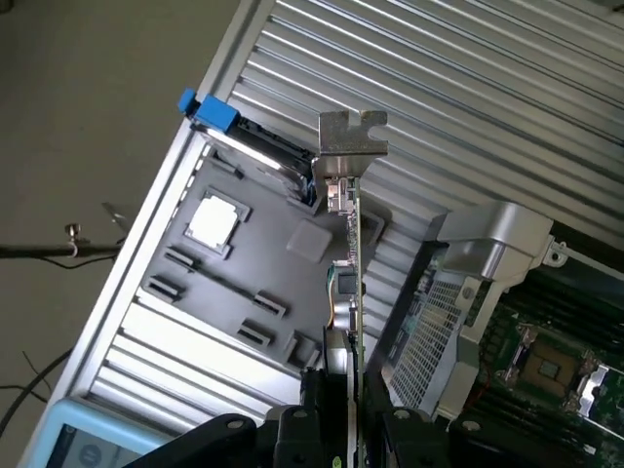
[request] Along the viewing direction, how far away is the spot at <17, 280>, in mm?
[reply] 1257 millimetres
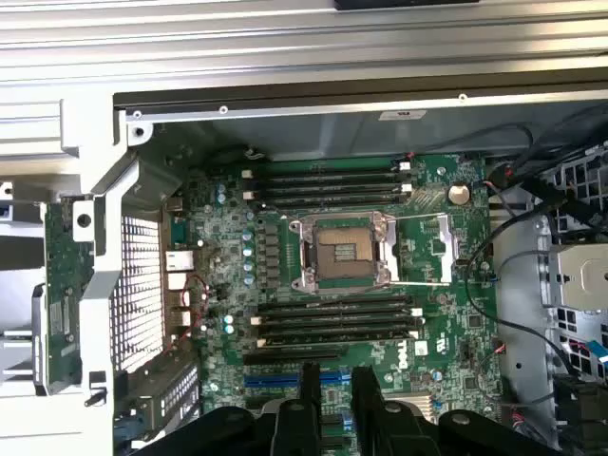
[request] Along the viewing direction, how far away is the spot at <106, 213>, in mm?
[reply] 226 millimetres
